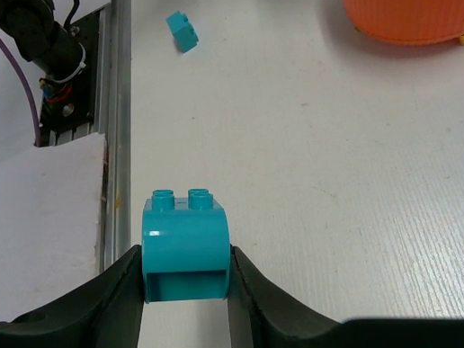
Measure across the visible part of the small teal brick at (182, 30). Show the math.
Real span: about 4.4 cm
Endpoints: (175, 13), (190, 49)
Span in the image = sqrt((190 - 175)^2 + (49 - 13)^2) = 39 px
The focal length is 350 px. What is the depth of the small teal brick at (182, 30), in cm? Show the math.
Depth = focal length * real span / span in the image = 350 * 4.4 / 39 = 39.5 cm
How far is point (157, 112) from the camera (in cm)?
42.3
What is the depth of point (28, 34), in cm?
41.2
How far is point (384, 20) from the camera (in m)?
0.28
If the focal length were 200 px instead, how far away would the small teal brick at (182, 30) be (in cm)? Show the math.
Depth = focal length * real span / span in the image = 200 * 4.4 / 39 = 22.6 cm
